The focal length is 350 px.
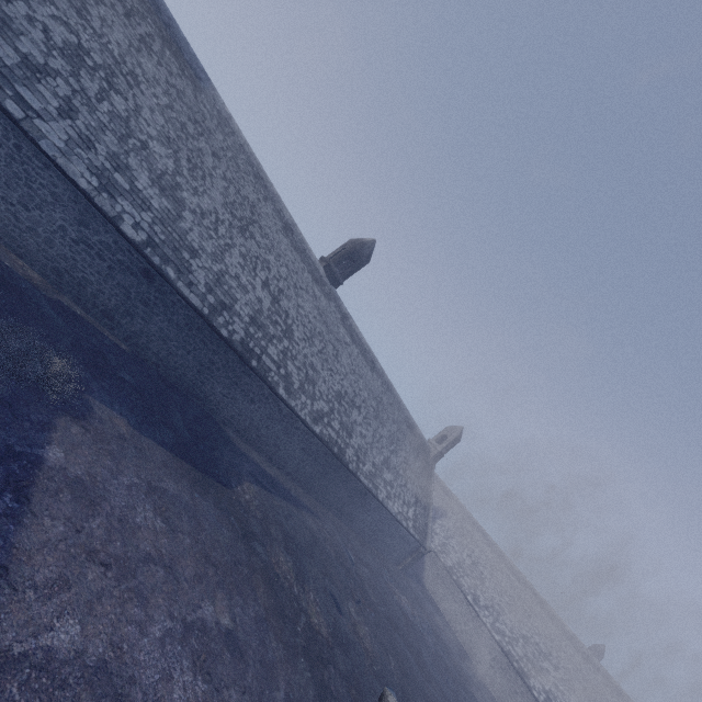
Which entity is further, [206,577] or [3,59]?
[3,59]

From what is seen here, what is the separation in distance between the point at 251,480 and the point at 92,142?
43.6 feet

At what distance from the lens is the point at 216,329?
14164mm

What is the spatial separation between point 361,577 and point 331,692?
10.1m

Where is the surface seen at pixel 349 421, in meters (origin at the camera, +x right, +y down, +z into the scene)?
(-0.11, 4.52, 22.44)

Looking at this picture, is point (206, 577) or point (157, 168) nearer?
point (206, 577)

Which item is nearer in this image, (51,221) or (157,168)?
(51,221)

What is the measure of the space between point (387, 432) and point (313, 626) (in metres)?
16.7

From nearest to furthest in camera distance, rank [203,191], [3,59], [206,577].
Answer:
1. [206,577]
2. [3,59]
3. [203,191]

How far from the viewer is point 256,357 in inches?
627

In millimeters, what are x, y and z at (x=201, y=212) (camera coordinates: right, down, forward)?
(-6092, -5646, 14281)

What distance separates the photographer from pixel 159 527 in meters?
8.28

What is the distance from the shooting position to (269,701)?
25.1ft

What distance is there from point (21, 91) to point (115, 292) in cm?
572

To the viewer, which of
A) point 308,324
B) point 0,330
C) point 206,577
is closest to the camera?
point 0,330

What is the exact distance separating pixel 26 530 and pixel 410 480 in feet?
91.5

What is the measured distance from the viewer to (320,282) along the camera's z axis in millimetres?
22188

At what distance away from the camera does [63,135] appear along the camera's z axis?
10242mm

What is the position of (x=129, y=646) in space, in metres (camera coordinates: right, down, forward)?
(-3.66, 4.90, 5.81)

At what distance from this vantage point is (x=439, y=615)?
32.4 metres

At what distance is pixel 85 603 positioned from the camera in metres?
5.64

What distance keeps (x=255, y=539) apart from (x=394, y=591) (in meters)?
16.7

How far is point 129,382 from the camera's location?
11.6m
